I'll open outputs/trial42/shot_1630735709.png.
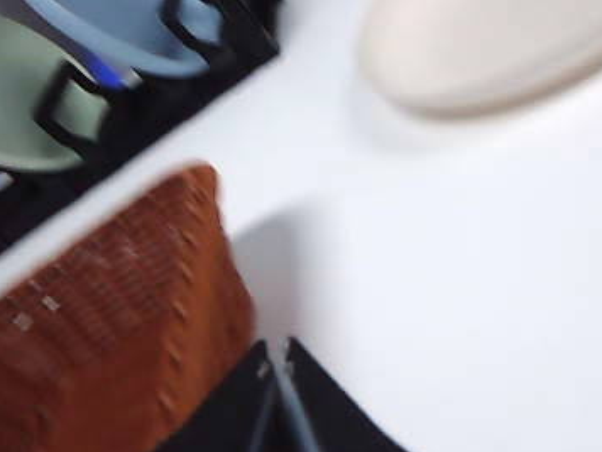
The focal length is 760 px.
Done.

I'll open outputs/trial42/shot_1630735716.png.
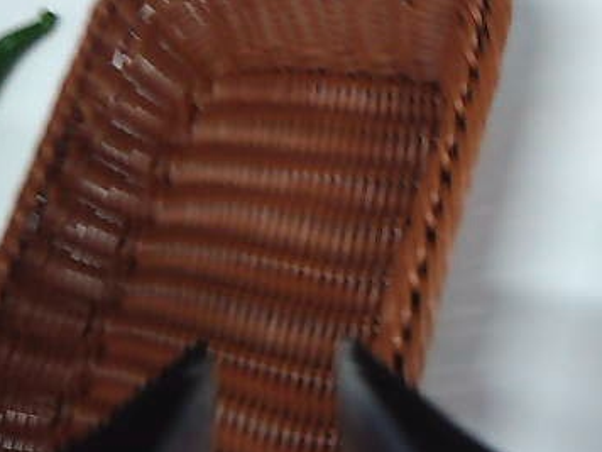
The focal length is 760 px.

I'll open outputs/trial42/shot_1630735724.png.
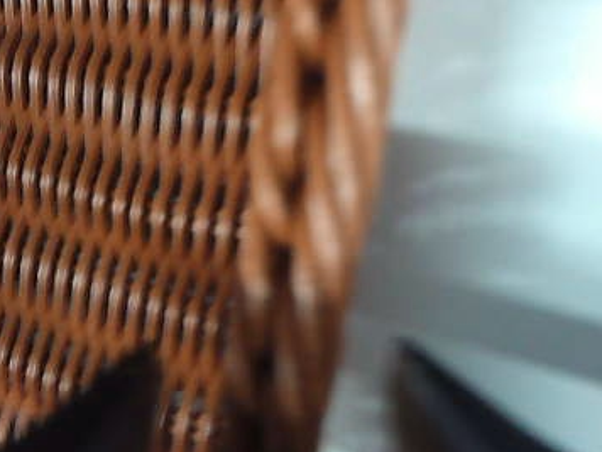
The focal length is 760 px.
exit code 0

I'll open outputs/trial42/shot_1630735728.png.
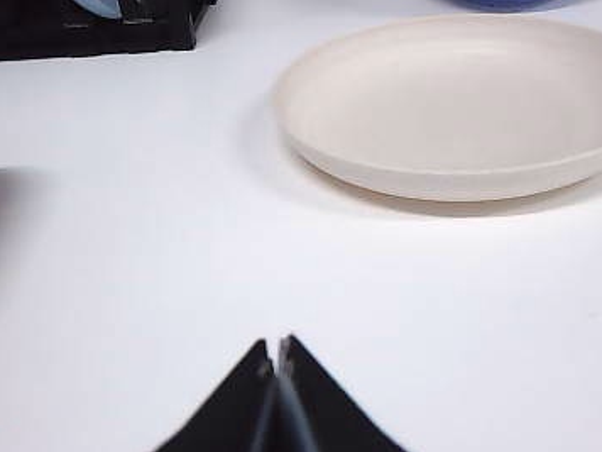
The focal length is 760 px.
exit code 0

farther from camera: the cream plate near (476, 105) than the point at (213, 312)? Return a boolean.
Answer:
True
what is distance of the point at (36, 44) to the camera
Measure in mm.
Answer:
574 mm.
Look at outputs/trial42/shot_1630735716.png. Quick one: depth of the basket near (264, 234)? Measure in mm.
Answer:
348 mm.
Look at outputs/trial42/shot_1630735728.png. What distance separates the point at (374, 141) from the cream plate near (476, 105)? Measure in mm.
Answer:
68 mm.
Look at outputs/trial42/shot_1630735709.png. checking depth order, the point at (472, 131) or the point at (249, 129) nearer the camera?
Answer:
The point at (472, 131).
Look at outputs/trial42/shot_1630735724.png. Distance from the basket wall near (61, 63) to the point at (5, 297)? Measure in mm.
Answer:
64 mm.
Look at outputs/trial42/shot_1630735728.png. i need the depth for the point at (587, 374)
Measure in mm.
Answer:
273 mm.
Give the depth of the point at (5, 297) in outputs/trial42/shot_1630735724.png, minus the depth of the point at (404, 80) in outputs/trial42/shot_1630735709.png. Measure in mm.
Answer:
-213 mm.
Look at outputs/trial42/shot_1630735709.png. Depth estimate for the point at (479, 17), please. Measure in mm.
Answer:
422 mm.
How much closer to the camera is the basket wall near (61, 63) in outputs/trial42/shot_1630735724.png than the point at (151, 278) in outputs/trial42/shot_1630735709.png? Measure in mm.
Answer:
210 mm.
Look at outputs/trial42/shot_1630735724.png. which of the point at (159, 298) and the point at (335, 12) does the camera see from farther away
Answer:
The point at (159, 298).
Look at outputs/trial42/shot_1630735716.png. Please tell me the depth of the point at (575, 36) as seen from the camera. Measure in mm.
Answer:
330 mm.
